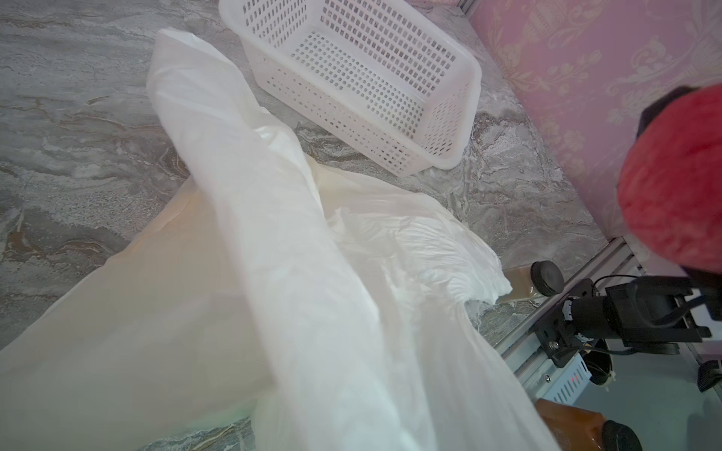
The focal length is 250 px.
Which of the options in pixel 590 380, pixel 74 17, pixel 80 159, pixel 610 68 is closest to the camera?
pixel 80 159

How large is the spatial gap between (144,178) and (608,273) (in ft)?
2.799

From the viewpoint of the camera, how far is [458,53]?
44.3 centimetres

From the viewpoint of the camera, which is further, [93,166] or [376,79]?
[376,79]

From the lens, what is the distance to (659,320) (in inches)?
12.99

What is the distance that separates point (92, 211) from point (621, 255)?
3.150 ft

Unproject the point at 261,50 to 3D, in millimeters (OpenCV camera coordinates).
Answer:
(-112, -186, 294)

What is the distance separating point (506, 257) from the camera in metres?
0.460

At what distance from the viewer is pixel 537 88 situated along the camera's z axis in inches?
26.69

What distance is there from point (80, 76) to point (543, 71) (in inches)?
36.18

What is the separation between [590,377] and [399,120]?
541 mm

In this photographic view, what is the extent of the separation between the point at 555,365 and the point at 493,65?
0.670m

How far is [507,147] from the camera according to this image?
0.578 m

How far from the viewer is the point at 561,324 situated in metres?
0.433

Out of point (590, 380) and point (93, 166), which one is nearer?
point (93, 166)

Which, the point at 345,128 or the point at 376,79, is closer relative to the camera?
the point at 345,128

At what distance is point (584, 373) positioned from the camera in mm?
432

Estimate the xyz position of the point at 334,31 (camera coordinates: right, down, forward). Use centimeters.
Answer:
(-4.4, -33.6, 47.9)

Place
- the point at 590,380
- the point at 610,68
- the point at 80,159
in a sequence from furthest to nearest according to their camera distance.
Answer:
the point at 610,68
the point at 590,380
the point at 80,159

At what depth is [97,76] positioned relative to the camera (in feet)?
1.052

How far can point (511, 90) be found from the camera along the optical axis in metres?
0.669

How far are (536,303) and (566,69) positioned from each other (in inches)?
21.65

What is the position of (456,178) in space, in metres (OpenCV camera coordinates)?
(0.188, -0.077, 0.484)
